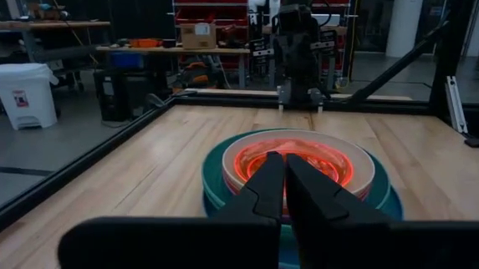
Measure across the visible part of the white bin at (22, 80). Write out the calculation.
Actual size ≈ 69.0 cm
Edges: (25, 63), (25, 126)
Size in pixels = 126 − 63 = 63 px
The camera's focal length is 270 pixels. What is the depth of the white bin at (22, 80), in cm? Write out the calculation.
Depth = focal length × actual size / size in pixels = 270 × 69.0 / 63 = 295.7 cm
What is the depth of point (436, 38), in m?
0.673
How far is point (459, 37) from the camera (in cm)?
65.3
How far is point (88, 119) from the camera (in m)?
3.306
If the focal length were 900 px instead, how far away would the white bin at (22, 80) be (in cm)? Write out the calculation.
Depth = focal length × actual size / size in pixels = 900 × 69.0 / 63 = 985.7 cm
